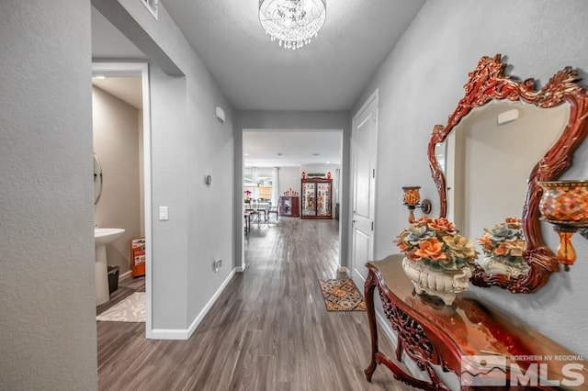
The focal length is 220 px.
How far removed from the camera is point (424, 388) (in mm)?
1385

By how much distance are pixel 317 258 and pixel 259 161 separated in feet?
20.4

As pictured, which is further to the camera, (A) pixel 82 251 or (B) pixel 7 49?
(A) pixel 82 251

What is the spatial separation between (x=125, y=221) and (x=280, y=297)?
100 inches

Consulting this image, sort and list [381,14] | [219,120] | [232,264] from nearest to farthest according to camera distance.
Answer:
[381,14]
[219,120]
[232,264]

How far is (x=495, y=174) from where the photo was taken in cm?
99

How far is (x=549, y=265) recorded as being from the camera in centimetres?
76

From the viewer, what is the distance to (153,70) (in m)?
1.93

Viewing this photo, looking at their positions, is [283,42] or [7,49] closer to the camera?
[7,49]

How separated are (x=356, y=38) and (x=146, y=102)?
1.88 meters

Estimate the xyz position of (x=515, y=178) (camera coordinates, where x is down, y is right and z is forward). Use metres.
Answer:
(-0.07, 0.89, 0.89)

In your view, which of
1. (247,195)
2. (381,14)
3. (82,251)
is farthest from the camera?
(247,195)

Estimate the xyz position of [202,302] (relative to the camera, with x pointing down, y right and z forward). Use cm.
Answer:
(111, -95, 229)

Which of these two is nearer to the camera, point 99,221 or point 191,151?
point 191,151

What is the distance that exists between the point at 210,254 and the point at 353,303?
5.76 ft

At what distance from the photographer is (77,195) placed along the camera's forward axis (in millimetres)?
920

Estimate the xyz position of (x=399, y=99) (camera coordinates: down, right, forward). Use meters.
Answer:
(-0.82, 0.90, 1.89)

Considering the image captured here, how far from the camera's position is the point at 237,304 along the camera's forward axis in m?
2.59

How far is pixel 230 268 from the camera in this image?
331 cm

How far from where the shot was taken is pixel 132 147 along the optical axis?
3.41m

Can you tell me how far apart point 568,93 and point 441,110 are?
69 centimetres

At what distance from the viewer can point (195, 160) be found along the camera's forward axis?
211 centimetres

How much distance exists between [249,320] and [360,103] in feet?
9.66
